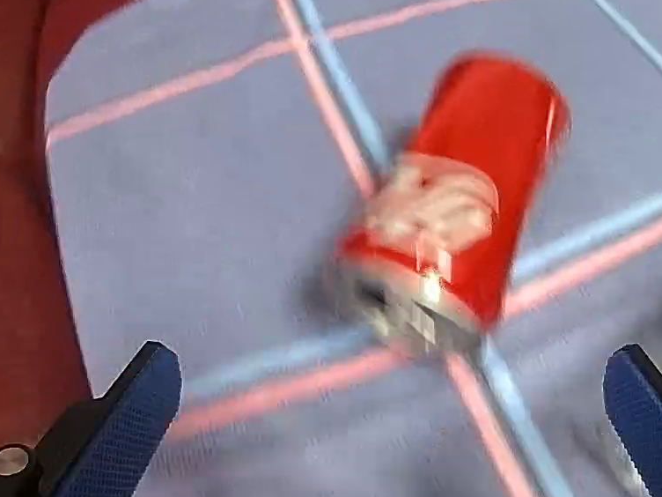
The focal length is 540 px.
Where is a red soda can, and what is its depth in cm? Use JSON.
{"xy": [426, 261], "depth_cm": 14.1}
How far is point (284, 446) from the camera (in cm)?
16.4
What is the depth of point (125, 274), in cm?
19.9
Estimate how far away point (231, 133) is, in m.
0.237
